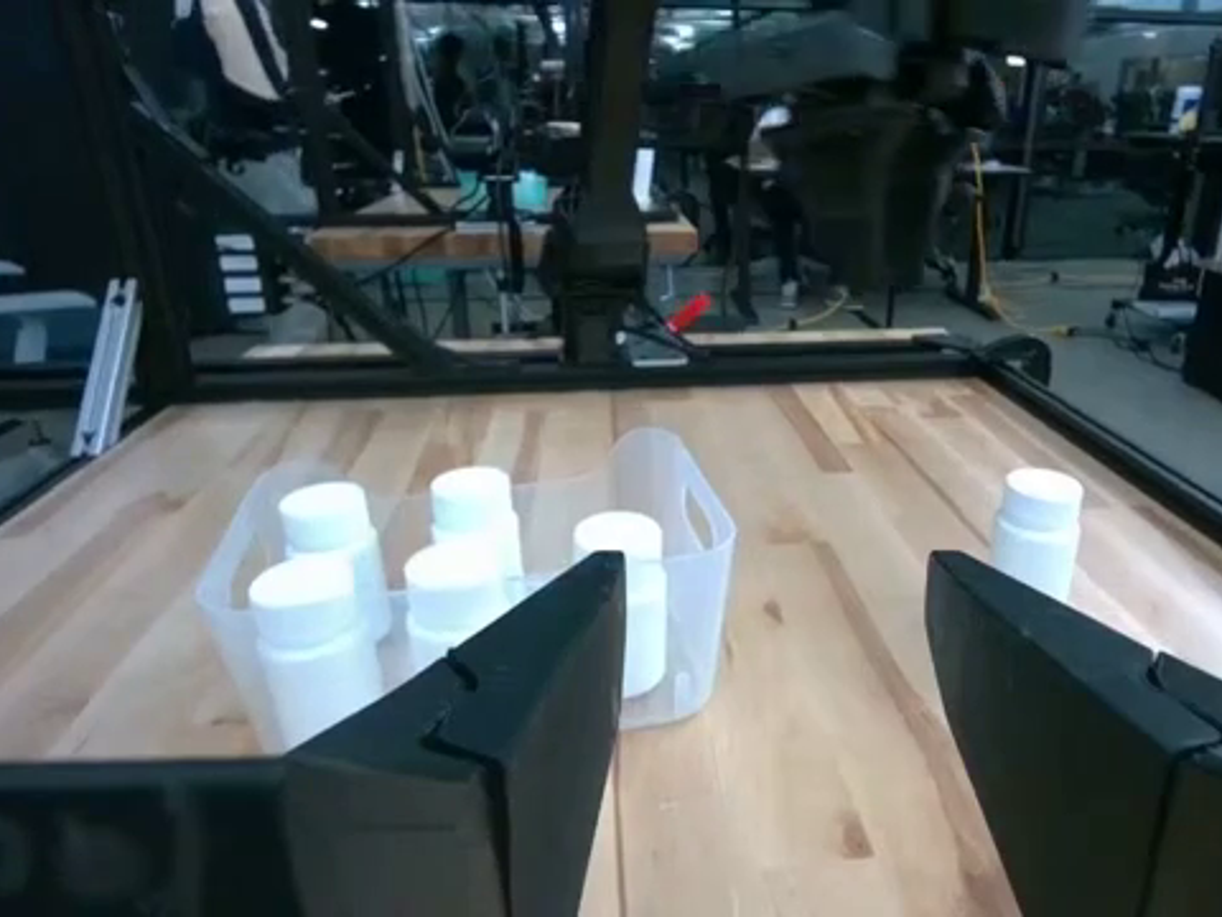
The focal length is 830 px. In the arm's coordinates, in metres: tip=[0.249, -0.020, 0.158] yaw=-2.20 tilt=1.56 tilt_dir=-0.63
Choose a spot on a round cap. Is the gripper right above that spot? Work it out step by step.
Round cap: at (322, 510)
Where the gripper would land: below the image
Error right in the image ≈ -0.152 m
Error up in the image ≈ 0.171 m
Image right, in the arm's axes = (cos(yaw), sin(yaw)) = (cos(-2.20), sin(-2.20)) = (-0.589, -0.808)
Image up, in the arm's axes = (-sin(yaw), cos(yaw)) = (0.808, -0.589)
Move = error right * image right + error up * image up = -0.152 * (-0.589, -0.808) + 0.171 * (0.808, -0.589) = (0.228, 0.022) m
Target = tip + move = (0.249, -0.020) + (0.228, 0.022) = (0.477, 0.002) m
Length of the move = sqrt(0.228^2 + 0.022^2) = 0.229 m
Lined up (within 0.02 m)? 0.229 >= 0.02, so no
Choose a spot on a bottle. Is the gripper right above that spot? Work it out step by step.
Bottle: at (1039, 513)
Where the gripper would land: below the image
Error right in the image ≈ 0.142 m
Error up in the image ≈ 0.263 m
Image right, in the arm's axes = (cos(yaw), sin(yaw)) = (cos(-2.20), sin(-2.20)) = (-0.589, -0.808)
Image up, in the arm's axes = (-sin(yaw), cos(yaw)) = (0.808, -0.589)
Move = error right * image right + error up * image up = 0.142 * (-0.589, -0.808) + 0.263 * (0.808, -0.589) = (0.129, -0.270) m
Target = tip + move = (0.249, -0.020) + (0.129, -0.270) = (0.378, -0.290) m
Length of the move = sqrt(0.129^2 + (-0.270)^2) = 0.299 m
Lined up (within 0.02 m)? 0.299 >= 0.02, so no
